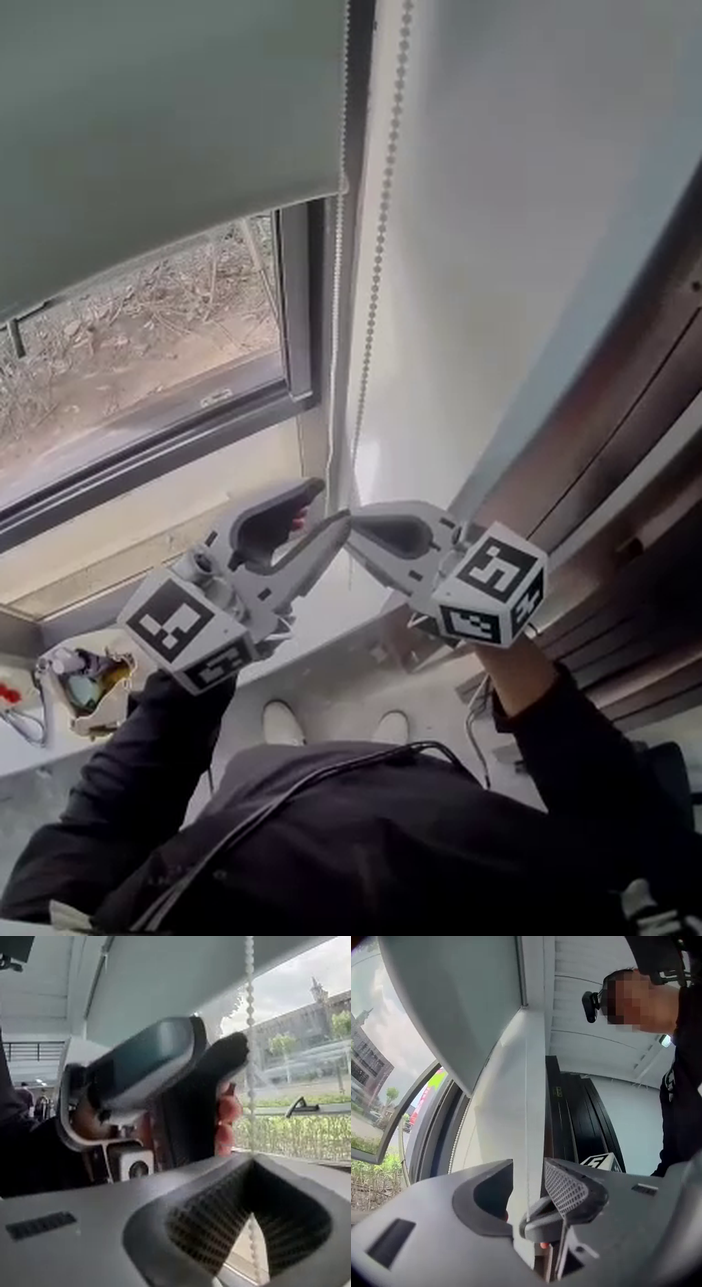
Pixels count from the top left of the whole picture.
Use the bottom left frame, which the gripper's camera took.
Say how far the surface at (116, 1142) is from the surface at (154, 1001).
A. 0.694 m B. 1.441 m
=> A. 0.694 m
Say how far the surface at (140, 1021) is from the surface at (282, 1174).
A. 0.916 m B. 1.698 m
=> A. 0.916 m
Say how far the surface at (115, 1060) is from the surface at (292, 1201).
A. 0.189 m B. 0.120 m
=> B. 0.120 m
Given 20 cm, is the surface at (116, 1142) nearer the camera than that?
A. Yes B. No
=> A. Yes
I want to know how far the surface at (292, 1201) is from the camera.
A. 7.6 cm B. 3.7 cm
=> A. 7.6 cm
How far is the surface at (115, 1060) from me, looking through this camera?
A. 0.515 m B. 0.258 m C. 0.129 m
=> C. 0.129 m
